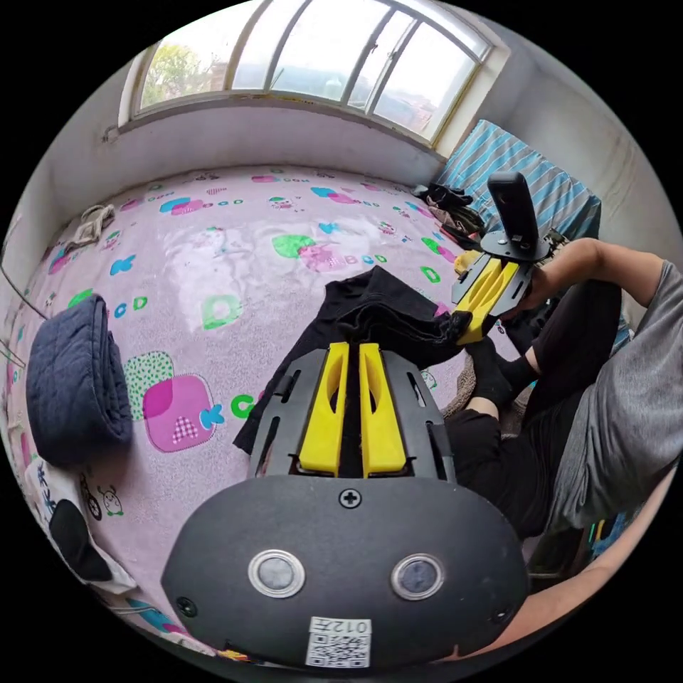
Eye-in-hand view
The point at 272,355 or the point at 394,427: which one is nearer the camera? Weighing the point at 272,355 against the point at 394,427 for camera distance, the nearer is the point at 394,427.
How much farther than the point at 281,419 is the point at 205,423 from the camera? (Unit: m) The point at 205,423 is more remote from the camera than the point at 281,419 by 0.186 meters.
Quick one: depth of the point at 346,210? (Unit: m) From the viewpoint of this photo, the point at 346,210 is 0.756 meters away.
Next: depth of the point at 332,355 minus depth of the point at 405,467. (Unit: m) With the point at 405,467 set to zero depth, the point at 332,355 sits at 0.048 meters.
